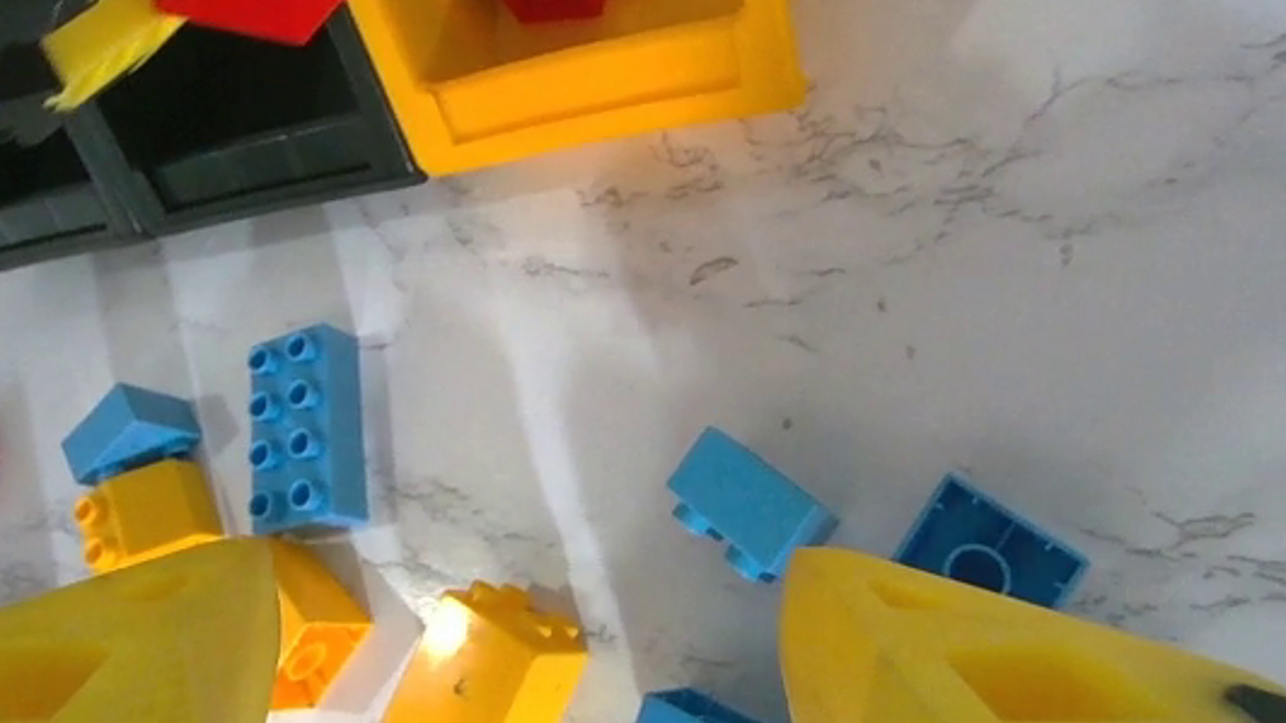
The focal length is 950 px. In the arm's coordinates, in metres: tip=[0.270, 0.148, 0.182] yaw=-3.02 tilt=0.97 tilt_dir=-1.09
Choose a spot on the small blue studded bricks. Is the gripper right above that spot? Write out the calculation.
Small blue studded bricks: at (303, 426)
Spot straight below the gripper: (850, 651)
Offset right in the picture ~ -0.156 m
Offset up in the picture ~ 0.066 m
Picture right, in the arm's axes = (cos(yaw), sin(yaw)) = (cos(-3.02), sin(-3.02)) = (-0.993, -0.121)
Picture up, in the arm's axes = (-sin(yaw), cos(yaw)) = (0.121, -0.993)
Move = offset right * picture right + offset up * picture up = -0.156 * (-0.993, -0.121) + 0.066 * (0.121, -0.993) = (0.163, -0.047) m
Target = tip + move = (0.270, 0.148) + (0.163, -0.047) = (0.433, 0.101) m
Distance to move = sqrt(0.163**2 + (-0.047)**2) = 0.170 m
Lined up (within 0.02 m)? 0.170 >= 0.02, so no
